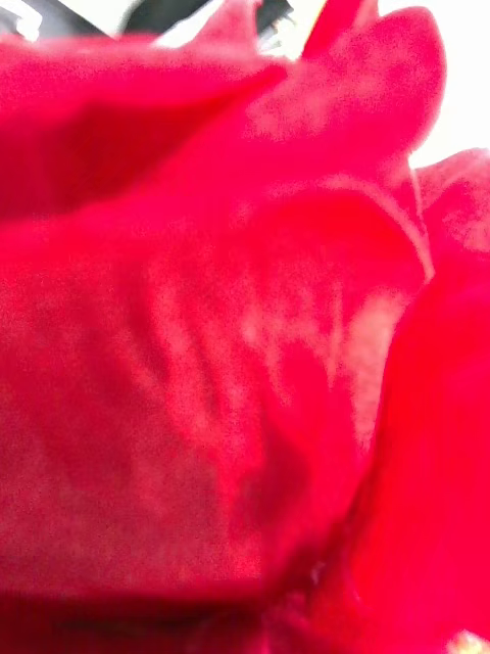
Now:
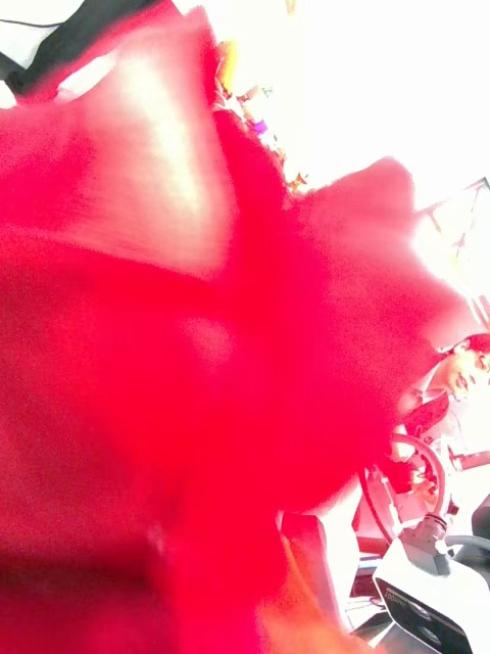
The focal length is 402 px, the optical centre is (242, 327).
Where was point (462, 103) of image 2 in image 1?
out of view
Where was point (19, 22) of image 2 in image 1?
out of view
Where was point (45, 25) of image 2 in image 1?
out of view
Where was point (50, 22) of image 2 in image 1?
out of view
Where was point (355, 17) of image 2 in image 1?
out of view
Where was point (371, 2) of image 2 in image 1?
out of view
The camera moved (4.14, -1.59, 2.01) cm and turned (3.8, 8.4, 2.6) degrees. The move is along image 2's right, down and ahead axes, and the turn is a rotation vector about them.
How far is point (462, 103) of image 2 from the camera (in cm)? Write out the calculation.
In image 1: out of view, so can't triangulate
Depth by eye ~ 200.2 cm
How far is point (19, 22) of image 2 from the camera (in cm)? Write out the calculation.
In image 1: out of view, so can't triangulate
Depth by eye ~ 156.3 cm
